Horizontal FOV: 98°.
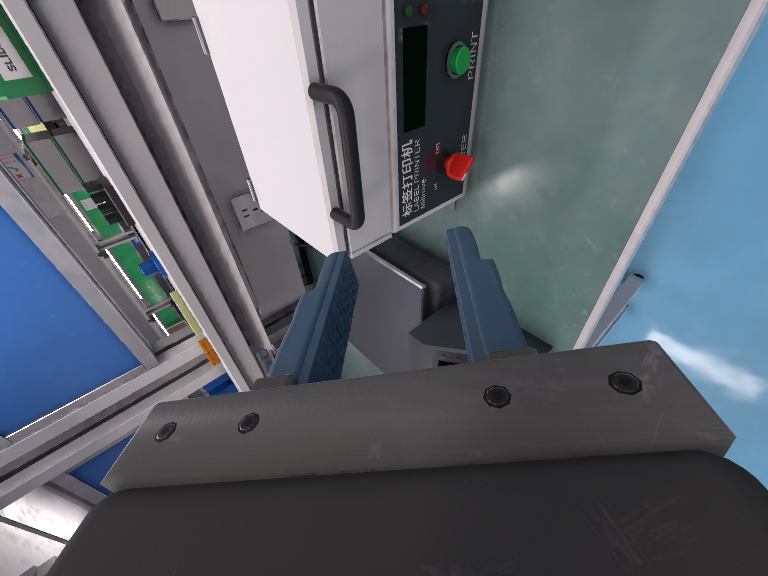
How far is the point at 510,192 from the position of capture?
1.315ft

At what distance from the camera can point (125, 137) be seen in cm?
43.3

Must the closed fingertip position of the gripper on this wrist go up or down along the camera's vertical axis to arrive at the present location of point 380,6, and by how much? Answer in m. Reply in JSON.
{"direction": "up", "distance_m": 0.196}

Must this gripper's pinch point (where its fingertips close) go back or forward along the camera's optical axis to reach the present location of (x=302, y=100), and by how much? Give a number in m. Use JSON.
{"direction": "forward", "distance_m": 0.097}

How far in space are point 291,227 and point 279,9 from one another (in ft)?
0.69

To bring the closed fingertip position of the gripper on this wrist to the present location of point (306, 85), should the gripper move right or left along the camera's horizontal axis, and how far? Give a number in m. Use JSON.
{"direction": "left", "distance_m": 0.063}

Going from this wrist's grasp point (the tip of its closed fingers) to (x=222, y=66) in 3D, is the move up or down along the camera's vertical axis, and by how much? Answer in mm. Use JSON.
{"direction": "up", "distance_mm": 203}

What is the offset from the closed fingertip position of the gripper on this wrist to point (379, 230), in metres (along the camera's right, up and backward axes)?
(-0.012, 0.049, -0.210)

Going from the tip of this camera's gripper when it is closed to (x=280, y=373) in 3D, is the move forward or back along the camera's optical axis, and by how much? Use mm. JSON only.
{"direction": "back", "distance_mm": 56}

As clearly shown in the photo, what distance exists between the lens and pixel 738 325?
0.91 meters

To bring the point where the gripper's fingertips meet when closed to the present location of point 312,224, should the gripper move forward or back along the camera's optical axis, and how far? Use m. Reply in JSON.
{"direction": "forward", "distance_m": 0.191}

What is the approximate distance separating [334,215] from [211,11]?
0.672 ft

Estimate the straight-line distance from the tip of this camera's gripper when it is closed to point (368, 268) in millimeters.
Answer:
441

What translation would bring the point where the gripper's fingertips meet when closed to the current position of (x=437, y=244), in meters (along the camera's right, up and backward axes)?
(0.080, 0.058, -0.391)

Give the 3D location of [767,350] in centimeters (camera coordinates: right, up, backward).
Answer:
(102.8, -16.7, -89.2)

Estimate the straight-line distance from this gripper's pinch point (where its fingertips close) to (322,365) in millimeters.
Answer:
68

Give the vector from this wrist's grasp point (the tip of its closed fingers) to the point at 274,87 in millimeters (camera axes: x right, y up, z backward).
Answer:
(-97, 150, -118)

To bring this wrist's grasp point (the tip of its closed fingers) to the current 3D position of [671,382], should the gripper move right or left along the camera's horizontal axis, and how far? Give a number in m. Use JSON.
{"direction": "right", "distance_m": 0.039}

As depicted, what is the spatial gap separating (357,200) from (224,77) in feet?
0.69

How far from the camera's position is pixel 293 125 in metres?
0.28
